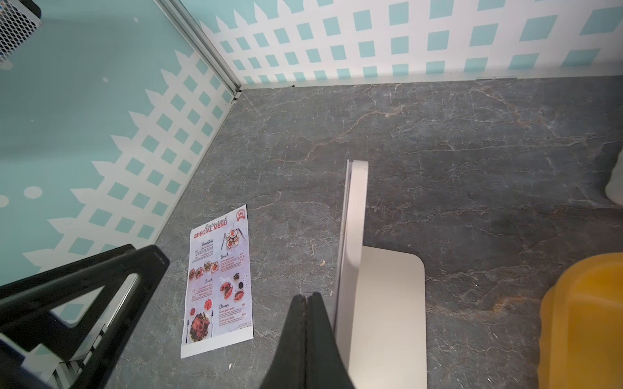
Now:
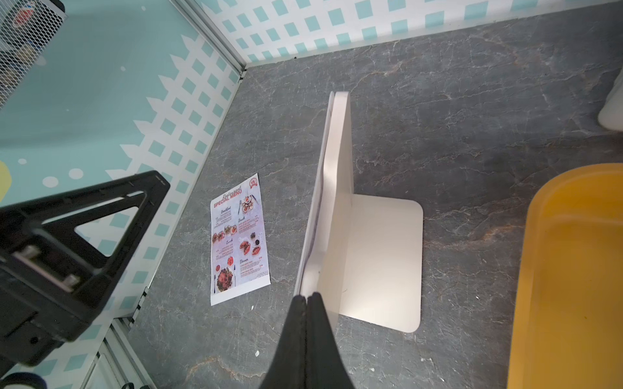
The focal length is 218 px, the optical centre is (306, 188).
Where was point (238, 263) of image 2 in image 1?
[216, 308]
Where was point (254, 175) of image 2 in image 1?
[242, 206]
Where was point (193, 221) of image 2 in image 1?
[169, 251]
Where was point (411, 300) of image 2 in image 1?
[415, 376]
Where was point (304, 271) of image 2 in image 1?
moved
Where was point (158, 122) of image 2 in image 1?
[140, 139]
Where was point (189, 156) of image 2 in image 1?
[171, 175]
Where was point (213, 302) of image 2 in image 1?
[184, 355]
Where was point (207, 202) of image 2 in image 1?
[186, 231]
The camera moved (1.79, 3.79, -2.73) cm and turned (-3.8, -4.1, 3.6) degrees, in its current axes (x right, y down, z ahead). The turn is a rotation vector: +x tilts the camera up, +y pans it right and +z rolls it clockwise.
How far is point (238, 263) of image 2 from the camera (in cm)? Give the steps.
Same point in image 1: (216, 308)
Lens distortion: small, but non-square pixels can throw off triangulation
Depth ≈ 41.0 cm
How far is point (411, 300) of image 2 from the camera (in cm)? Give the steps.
Same point in image 1: (415, 376)
Lens distortion: small, but non-square pixels can throw off triangulation
Depth ≈ 26.2 cm
